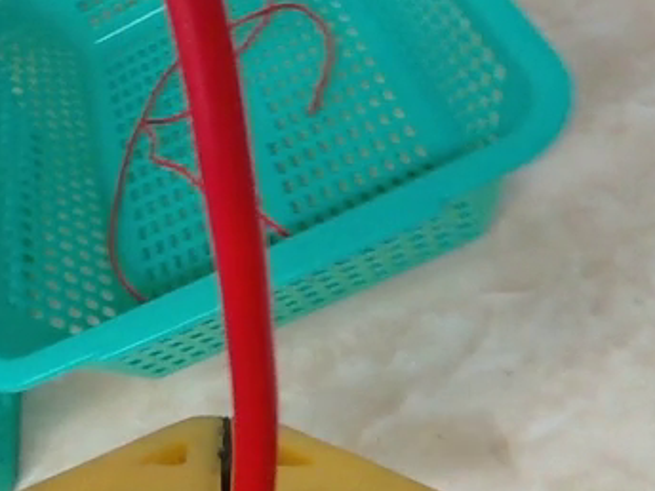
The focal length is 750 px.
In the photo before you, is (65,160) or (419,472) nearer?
(419,472)

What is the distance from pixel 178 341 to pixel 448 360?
121mm

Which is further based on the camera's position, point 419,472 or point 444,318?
point 444,318

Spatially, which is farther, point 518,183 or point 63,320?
point 518,183

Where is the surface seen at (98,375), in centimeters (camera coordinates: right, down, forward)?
(-12.6, 7.2, 40.8)

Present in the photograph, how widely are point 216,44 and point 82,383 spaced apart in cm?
39.8

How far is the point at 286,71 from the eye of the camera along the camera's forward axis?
1.518 ft

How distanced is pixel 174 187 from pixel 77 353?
0.592 feet

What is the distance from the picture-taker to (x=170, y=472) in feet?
0.251

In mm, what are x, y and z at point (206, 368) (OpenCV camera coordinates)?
(-63, 63, 388)

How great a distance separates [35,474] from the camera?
15.39 inches

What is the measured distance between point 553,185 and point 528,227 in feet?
0.082

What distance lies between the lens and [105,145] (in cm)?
47.3

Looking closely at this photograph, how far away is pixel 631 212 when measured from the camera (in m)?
0.355

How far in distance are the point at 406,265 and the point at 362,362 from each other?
1.96 inches

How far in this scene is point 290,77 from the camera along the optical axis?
0.459m

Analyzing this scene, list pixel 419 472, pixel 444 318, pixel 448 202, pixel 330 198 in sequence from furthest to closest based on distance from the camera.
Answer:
pixel 330 198 → pixel 444 318 → pixel 419 472 → pixel 448 202

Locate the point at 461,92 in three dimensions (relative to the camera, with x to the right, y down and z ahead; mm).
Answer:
(63, -73, 359)

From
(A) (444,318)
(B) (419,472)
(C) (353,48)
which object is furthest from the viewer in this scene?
(C) (353,48)

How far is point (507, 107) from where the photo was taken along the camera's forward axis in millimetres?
309

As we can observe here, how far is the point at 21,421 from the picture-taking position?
409mm

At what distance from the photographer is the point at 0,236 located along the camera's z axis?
0.343 meters

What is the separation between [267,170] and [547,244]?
6.16 inches
